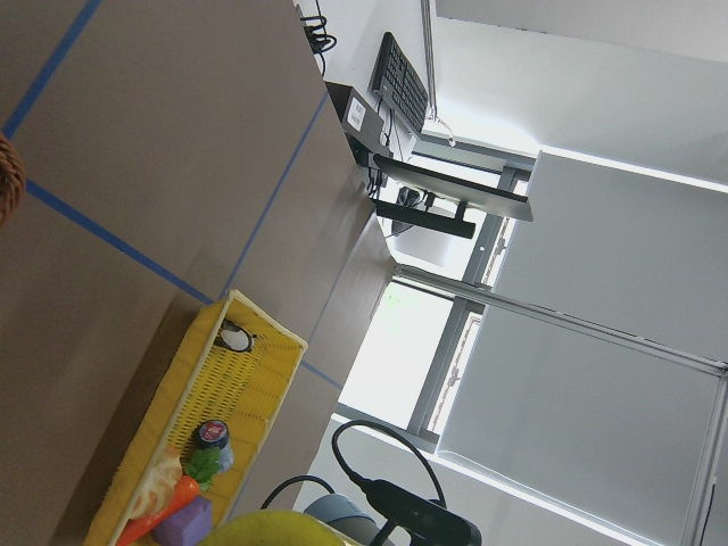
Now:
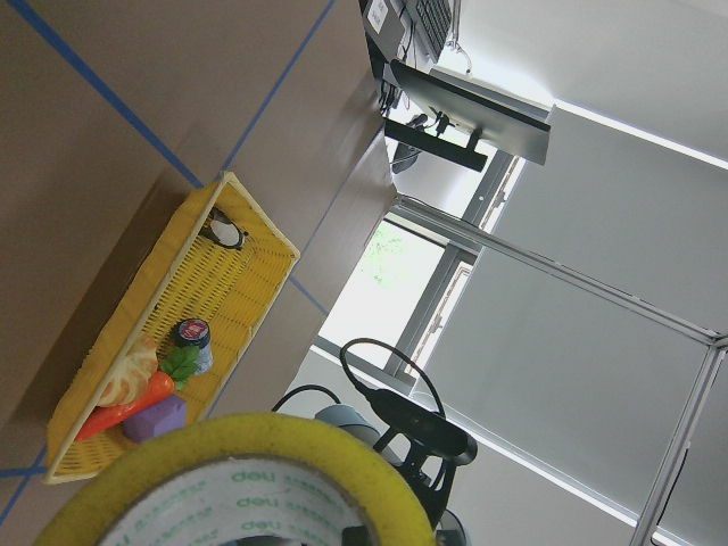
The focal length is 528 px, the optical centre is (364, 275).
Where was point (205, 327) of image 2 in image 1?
[223, 427]
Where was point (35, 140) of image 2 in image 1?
[63, 298]
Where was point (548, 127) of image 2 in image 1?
[525, 197]
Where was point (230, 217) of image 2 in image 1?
[238, 324]
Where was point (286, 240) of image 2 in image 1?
[292, 335]
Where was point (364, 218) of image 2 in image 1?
[367, 293]
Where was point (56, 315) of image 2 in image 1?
[88, 442]
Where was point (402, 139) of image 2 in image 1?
[394, 217]
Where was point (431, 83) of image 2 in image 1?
[414, 171]
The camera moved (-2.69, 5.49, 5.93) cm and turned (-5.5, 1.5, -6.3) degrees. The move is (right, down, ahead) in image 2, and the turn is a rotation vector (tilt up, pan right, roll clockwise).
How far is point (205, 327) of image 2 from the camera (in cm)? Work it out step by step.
Match in image 1: (223, 427)
Lens distortion: small
With the camera's turn undone = (223, 427) rotated by (5.5, -1.5, 6.3) degrees = (198, 358)
Parallax in y = 358 - 327 = 31 px
Pixels from centre = 358 - 275 = 83 px
Depth = (focal length * move down - pixels from centre * move ahead) / parallax = (528 * 5.49 - 83 * 5.93) / 31 = (2898.72 - 492.19) / 31 = 2406.53 / 31 = 77.6 cm
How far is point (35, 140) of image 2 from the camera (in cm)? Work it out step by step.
Match in image 1: (63, 298)
Lens distortion: small
With the camera's turn undone = (63, 298) rotated by (5.5, -1.5, 6.3) degrees = (45, 213)
Parallax in y = 213 - 140 = 73 px
Pixels from centre = 213 - 275 = -62 px
Depth = (focal length * move down - pixels from centre * move ahead) / parallax = (528 * 5.49 - (-62) * 5.93) / 73 = (2898.72 - (-367.66)) / 73 = 3266.38 / 73 = 44.7 cm
